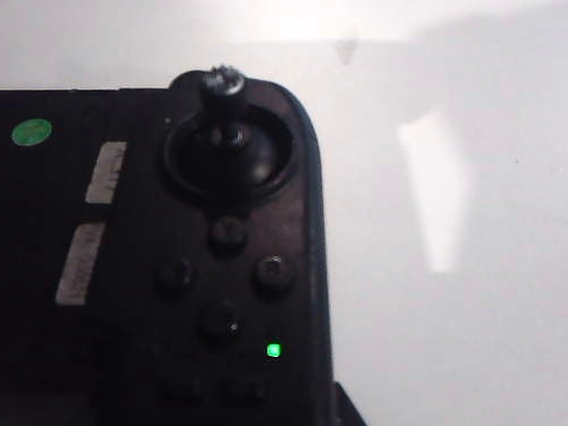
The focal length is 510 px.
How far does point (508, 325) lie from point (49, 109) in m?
0.131

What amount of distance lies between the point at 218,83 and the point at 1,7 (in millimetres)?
145

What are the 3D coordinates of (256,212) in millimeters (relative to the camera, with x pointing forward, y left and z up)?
(97, 5, 0)

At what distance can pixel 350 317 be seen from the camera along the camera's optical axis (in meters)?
0.136

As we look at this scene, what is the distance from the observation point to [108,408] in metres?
0.086

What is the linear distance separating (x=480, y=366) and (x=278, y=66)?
11.3cm

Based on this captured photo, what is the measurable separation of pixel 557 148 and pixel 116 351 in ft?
0.469

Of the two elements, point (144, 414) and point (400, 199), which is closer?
point (144, 414)

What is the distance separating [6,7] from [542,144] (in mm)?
197

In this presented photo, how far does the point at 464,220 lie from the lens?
150 millimetres

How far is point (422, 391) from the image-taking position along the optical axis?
128mm

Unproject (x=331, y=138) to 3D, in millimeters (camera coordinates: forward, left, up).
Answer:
(164, -15, 24)

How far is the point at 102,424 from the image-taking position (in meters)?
0.083

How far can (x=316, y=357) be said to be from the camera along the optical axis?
0.264 ft

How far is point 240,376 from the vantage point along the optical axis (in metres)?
0.079

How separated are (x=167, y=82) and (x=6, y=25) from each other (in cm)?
6.8

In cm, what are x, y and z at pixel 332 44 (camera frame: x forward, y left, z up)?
(18.4, -1.8, 6.1)

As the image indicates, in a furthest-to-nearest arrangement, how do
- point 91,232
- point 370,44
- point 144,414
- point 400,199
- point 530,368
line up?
point 370,44 > point 400,199 > point 530,368 > point 91,232 > point 144,414

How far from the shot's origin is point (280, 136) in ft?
0.352

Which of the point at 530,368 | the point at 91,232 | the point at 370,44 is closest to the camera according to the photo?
the point at 91,232

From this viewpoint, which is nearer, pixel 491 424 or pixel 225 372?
pixel 225 372

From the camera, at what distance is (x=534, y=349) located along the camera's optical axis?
5.24 inches
